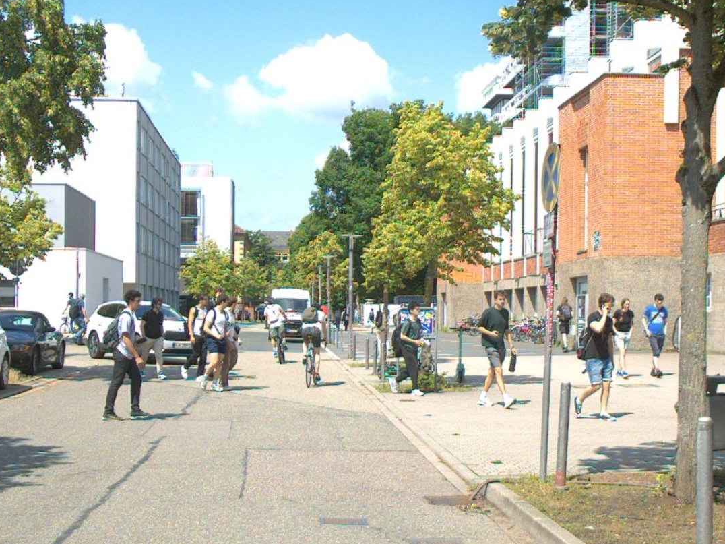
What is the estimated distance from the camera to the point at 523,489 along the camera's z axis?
924 cm

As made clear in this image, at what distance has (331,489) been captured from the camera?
10.0 m

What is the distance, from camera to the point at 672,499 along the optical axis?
8.13 meters

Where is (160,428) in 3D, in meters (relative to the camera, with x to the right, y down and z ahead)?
(-2.72, 2.01, 14.49)

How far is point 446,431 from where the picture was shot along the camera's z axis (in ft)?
48.4

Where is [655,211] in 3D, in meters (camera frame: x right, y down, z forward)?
(9.95, -1.96, 37.51)

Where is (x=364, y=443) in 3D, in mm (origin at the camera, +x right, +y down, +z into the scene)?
(23, 2030, 13411)

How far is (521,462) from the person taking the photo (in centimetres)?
1167

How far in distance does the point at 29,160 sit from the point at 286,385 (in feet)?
23.3

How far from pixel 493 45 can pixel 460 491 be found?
12.6ft

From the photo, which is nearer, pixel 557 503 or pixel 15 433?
pixel 557 503

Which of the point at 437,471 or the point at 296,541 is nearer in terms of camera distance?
the point at 296,541

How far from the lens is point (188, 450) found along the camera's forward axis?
12287 mm

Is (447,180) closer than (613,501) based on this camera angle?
No

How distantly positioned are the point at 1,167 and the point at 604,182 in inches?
887

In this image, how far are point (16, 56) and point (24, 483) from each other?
12630 millimetres

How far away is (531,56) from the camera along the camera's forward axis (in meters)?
9.39

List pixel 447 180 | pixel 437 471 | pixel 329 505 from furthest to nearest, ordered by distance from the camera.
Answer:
pixel 447 180, pixel 437 471, pixel 329 505

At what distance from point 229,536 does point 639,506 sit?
3062mm

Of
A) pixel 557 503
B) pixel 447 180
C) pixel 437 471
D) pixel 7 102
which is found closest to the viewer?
pixel 557 503

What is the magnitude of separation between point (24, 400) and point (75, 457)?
7023 millimetres

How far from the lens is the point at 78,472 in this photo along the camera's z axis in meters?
10.4

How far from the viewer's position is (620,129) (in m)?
37.4
